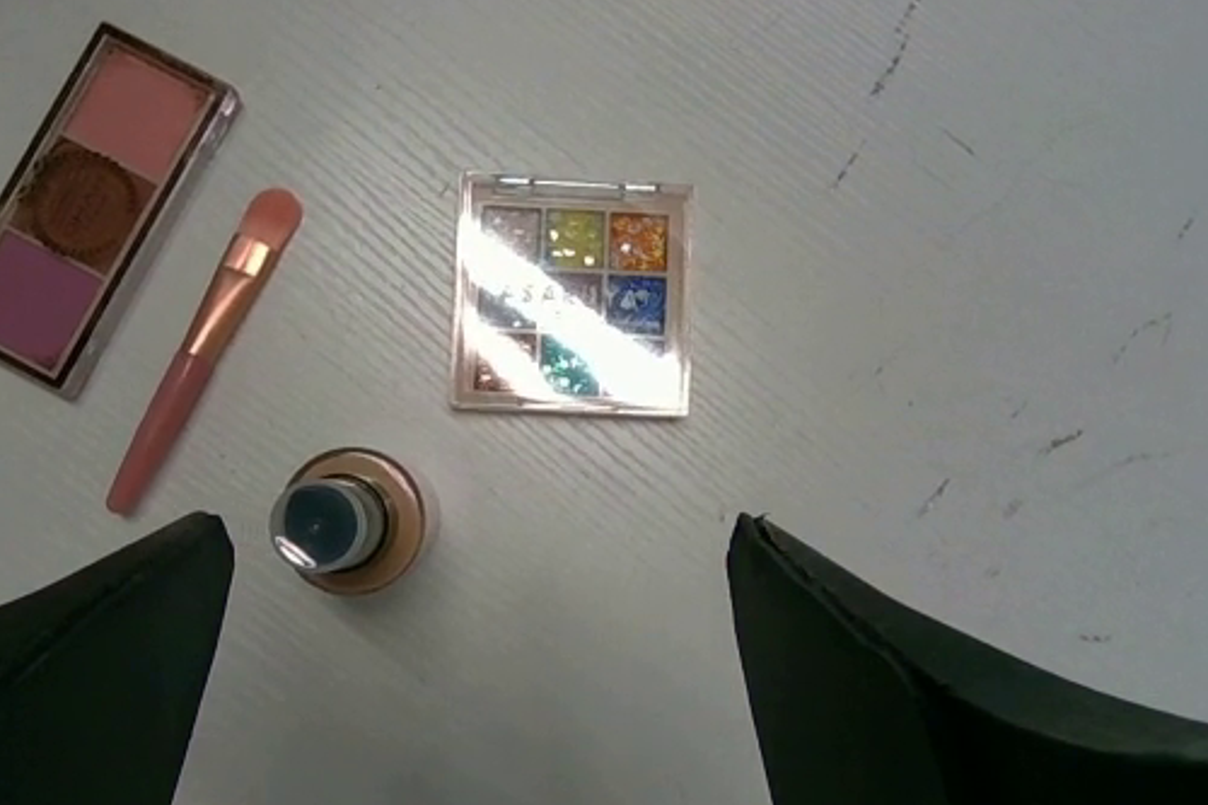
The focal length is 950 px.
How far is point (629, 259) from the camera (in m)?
0.290
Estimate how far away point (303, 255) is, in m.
0.288
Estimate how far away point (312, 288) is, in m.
0.288
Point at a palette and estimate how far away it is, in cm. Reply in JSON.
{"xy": [573, 269], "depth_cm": 28.8}
